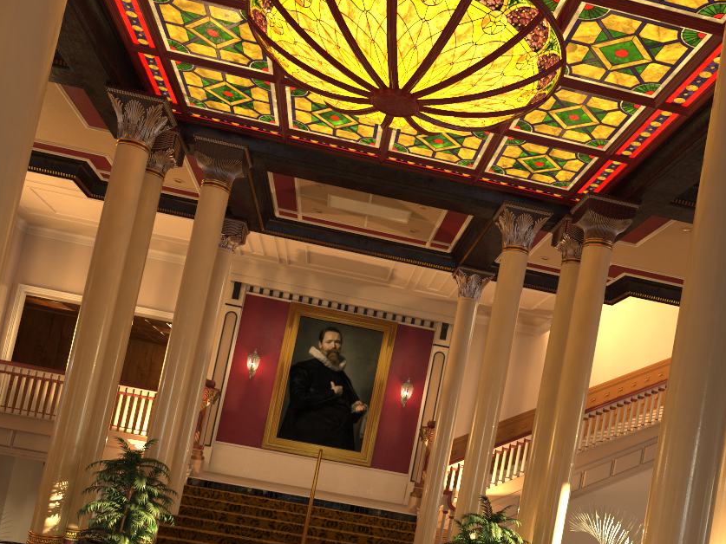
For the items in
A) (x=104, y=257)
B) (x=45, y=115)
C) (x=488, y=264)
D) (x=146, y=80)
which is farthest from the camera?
(x=488, y=264)

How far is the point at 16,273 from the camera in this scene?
17905 mm

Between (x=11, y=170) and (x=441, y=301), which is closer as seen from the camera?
(x=11, y=170)

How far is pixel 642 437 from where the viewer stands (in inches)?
549

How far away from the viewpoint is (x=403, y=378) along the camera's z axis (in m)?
17.6

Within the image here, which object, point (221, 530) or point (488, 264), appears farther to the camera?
point (488, 264)

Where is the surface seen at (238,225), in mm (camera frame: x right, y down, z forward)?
(-2060, -720, 12974)

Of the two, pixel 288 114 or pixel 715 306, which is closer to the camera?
pixel 715 306

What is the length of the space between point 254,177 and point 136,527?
17.6 ft

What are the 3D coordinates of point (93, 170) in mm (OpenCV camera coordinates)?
(-4374, -1576, 13081)

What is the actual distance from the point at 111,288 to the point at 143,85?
2487 mm

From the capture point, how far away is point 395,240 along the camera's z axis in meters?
13.4

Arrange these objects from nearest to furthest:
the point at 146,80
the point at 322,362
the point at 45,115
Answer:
the point at 146,80
the point at 45,115
the point at 322,362

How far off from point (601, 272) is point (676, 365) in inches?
202

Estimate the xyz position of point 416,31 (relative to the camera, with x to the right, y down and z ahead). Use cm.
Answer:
(42, -191, 660)

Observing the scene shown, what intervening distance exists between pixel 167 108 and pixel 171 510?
6290mm

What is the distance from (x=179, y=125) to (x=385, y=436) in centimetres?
936

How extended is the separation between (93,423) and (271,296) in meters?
8.88

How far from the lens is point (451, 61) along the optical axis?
682 cm

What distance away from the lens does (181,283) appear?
966 centimetres

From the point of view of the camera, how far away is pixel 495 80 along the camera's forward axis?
23.2 feet

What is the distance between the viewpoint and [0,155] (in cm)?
403

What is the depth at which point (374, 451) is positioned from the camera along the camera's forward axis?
1711cm
